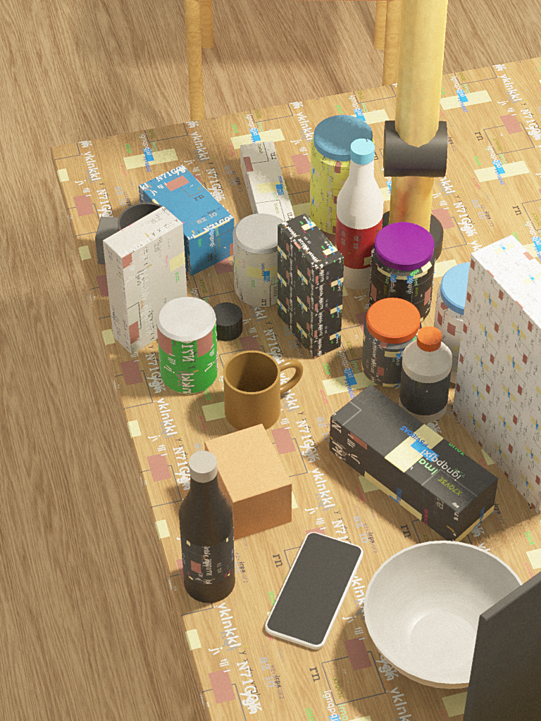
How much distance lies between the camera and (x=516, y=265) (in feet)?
6.530

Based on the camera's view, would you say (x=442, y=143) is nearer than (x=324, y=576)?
No

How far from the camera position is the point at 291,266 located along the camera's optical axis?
7.292 ft

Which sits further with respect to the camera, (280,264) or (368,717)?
(280,264)

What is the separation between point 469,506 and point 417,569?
0.099 meters

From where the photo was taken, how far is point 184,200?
7.795 feet

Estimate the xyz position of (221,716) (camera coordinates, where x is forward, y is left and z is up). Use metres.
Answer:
(1.949, 0.054, -0.393)

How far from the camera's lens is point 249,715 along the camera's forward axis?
1.949 metres

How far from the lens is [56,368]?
327.0 cm

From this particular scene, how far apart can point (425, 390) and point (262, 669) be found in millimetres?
412

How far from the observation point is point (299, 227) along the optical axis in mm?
2203

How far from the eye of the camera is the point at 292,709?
1.954 m

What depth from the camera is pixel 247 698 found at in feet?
6.439

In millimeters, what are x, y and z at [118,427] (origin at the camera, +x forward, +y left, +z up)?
(3180, 274, -120)

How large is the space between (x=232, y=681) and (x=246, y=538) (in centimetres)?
19.5

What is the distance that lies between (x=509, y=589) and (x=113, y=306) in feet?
2.072

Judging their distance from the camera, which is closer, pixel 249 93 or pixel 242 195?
pixel 242 195
